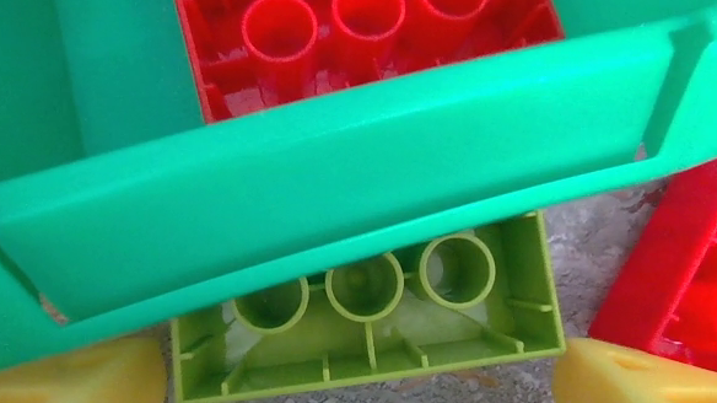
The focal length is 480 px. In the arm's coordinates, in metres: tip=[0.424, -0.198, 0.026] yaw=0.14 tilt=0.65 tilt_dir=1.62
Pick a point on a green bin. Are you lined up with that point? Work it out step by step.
Green bin: at (322, 186)
Spot straight below the gripper: (357, 366)
Offset right in the picture ~ -0.007 m
Offset up in the picture ~ 0.027 m
Picture right, in the arm's axes = (cos(yaw), sin(yaw)) = (cos(0.14), sin(0.14)) = (0.990, 0.140)
Picture up, in the arm's axes = (-sin(yaw), cos(yaw)) = (-0.140, 0.990)
Move = offset right * picture right + offset up * picture up = -0.007 * (0.990, 0.140) + 0.027 * (-0.140, 0.990) = (-0.011, 0.026) m
Target = tip + move = (0.424, -0.198) + (-0.011, 0.026) = (0.413, -0.172) m
Distance to move = sqrt((-0.011)**2 + 0.026**2) = 0.028 m
Lined up (within 0.02 m)? 0.028 >= 0.02, so no
